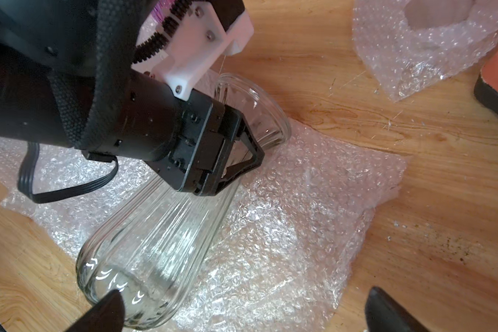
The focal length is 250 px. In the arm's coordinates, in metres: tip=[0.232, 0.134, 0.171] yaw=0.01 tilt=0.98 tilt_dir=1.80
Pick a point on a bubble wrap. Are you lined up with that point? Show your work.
Bubble wrap: pixel (466, 3)
Spot straight below the gripper: (298, 301)
Error right in the picture ≈ 0.149 m
Error up in the picture ≈ 0.181 m
Picture right, in the arm's axes = (cos(yaw), sin(yaw)) = (cos(0.01), sin(0.01)) = (1.000, 0.010)
Picture up, in the arm's axes = (-sin(yaw), cos(yaw)) = (-0.010, 1.000)
Move = error right × picture right + error up × picture up = 0.149 × (1.000, 0.010) + 0.181 × (-0.010, 1.000) = (0.147, 0.182) m
Goal = tip + move = (0.232, 0.134) + (0.147, 0.182) = (0.379, 0.316) m
Length of the move = √(0.147² + 0.182²) = 0.234 m
Lined up (within 0.02 m)? 0.234 ≥ 0.02, so no
